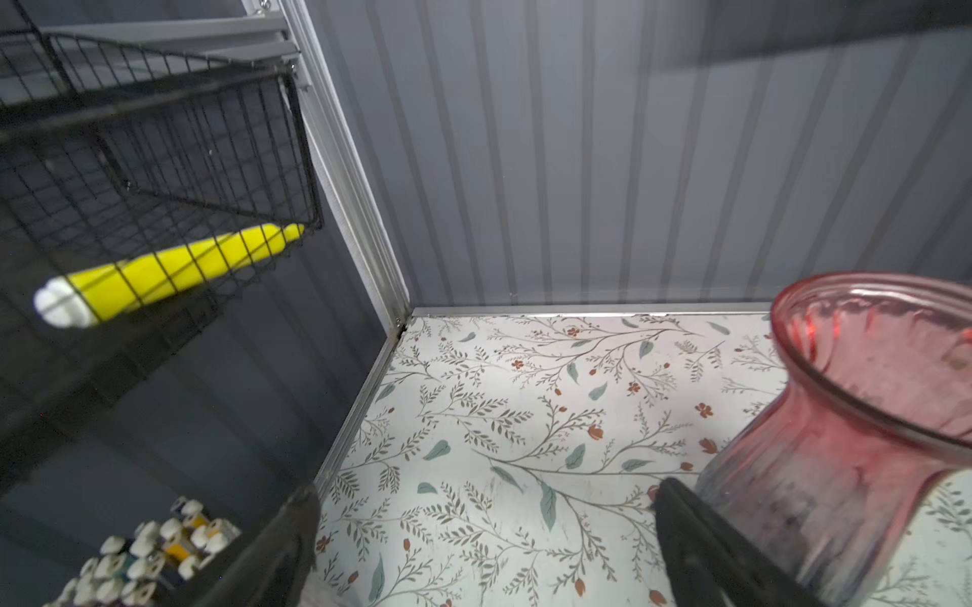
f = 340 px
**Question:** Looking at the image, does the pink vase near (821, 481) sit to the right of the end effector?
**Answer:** Yes

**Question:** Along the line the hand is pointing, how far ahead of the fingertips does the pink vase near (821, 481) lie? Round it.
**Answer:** 0.05 m

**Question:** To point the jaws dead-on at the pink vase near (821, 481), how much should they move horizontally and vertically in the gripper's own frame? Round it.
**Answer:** Right 0.17 m and down 0.06 m

